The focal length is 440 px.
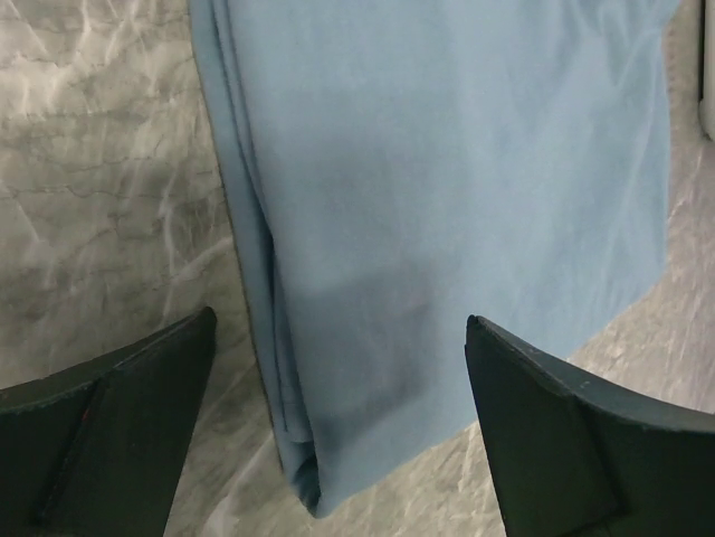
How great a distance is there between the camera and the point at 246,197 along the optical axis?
15.7 cm

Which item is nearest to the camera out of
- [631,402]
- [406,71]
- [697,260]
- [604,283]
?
[631,402]

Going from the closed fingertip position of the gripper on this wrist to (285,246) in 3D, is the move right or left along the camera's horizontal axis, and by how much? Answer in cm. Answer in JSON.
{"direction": "left", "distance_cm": 1.8}

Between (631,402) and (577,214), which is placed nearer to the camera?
(631,402)

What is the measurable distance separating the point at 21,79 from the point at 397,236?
0.421ft

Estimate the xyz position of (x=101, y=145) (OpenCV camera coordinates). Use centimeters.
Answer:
(-7.6, -3.7, 12.9)

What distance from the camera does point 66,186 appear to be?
0.124 meters

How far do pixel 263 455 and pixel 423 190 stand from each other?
126 millimetres

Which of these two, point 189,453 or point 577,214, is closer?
point 189,453

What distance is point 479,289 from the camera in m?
0.212

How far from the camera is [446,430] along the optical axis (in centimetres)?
19.7

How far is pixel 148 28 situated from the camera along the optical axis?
0.133m

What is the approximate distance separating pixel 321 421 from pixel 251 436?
0.103 ft

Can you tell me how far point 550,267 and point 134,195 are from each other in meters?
0.215

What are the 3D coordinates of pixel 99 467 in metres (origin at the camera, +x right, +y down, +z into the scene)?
(-0.050, 0.038, 0.085)

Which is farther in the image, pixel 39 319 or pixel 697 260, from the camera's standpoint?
pixel 697 260

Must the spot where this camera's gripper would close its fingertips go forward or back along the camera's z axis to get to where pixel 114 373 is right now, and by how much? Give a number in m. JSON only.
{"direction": "back", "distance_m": 0.058}

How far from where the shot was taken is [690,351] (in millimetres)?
514

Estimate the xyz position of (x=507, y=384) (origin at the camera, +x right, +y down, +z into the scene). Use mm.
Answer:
(38, 28, 108)

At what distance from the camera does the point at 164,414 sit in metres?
0.112

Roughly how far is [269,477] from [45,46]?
0.163m

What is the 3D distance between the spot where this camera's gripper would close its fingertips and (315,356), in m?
0.017

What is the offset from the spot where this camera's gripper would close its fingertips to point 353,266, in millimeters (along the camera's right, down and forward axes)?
(5, -19, 16)

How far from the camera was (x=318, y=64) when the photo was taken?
0.153m

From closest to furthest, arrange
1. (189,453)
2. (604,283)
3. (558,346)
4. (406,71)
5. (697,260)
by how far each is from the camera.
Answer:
(189,453), (406,71), (558,346), (604,283), (697,260)

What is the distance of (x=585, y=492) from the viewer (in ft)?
0.234

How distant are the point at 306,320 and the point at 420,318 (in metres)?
0.055
